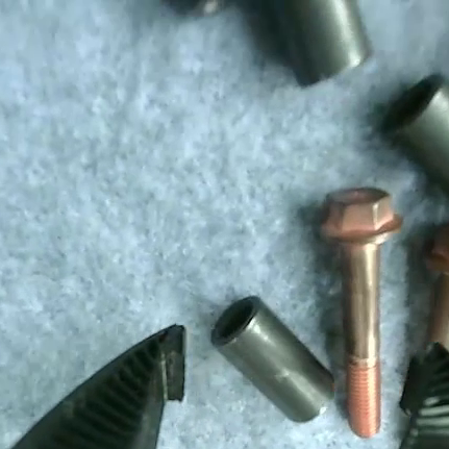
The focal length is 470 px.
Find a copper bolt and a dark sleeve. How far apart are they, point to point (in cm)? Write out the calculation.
Copper bolt: pixel (360, 303), depth ≈ 12.4 cm
Dark sleeve: pixel (275, 357), depth ≈ 12.1 cm
Gap across the image ≈ 2.7 cm
Depth gap = 12.4 - 12.1 = 0.3 cm
Total distance = √(gap across the image² + depth gap²) = √(2.7² + 0.3²) = 2.7 cm
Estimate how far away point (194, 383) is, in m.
0.138
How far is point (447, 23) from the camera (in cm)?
11.5
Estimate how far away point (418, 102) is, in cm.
11.2
